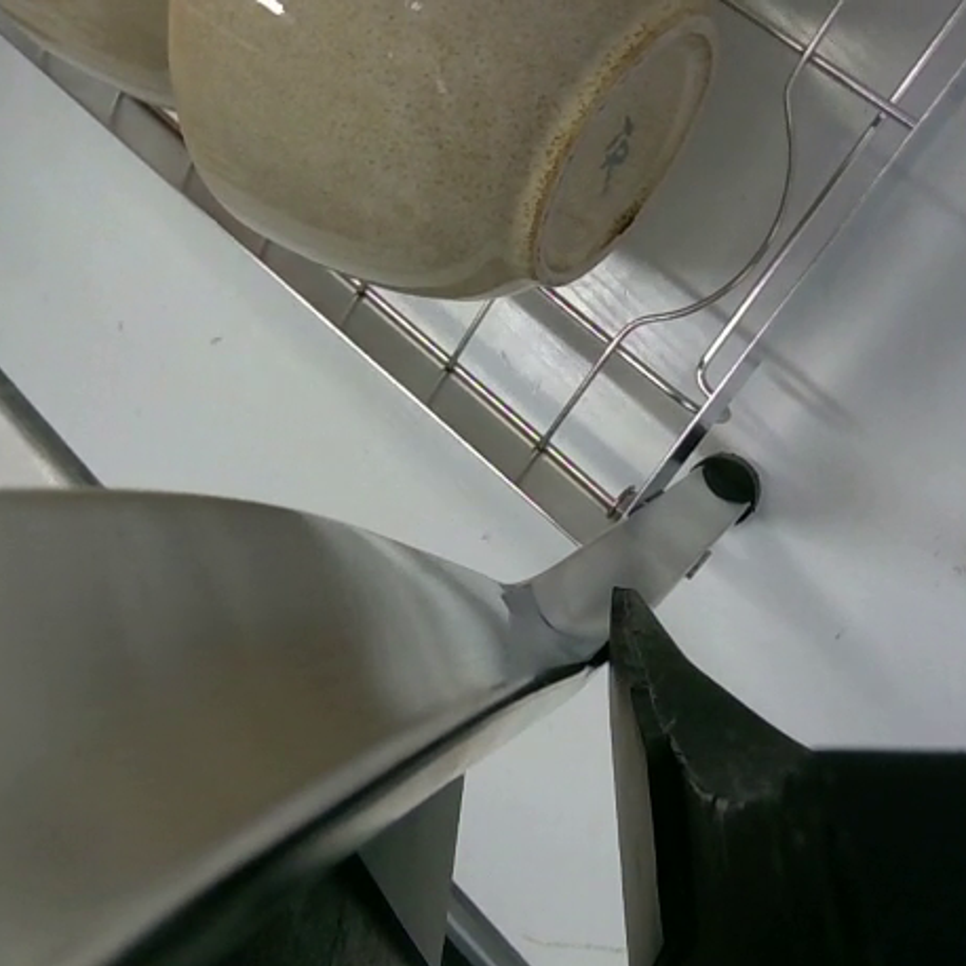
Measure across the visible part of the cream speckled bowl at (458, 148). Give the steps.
Real span ≈ 10.2 cm
Edge pixels: (190, 148), (678, 148)
Apparent span = 678 - 190 = 488 px
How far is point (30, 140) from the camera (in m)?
0.362
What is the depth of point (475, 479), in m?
0.308
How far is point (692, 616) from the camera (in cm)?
28.5
